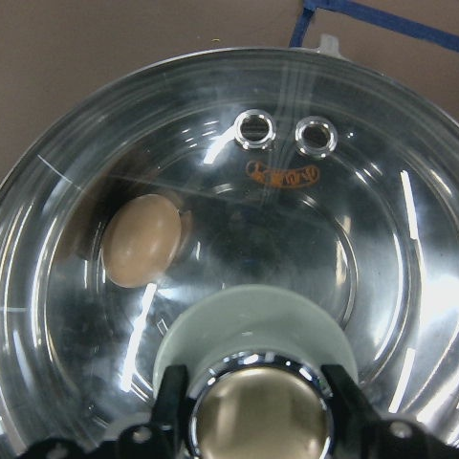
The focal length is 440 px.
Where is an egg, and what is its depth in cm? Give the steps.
Position in the image: (141, 238)
Opposite edges: (119, 285), (163, 197)
Span in pixels = √((163 - 119)² + (285 - 197)²) = 98 px
Real span ≈ 5.6 cm
Depth = focal length × real span / span in pixels = 440 × 5.6 / 98 = 25.1 cm
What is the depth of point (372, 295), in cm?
26.3
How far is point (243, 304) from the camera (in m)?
0.15
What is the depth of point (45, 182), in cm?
19.1
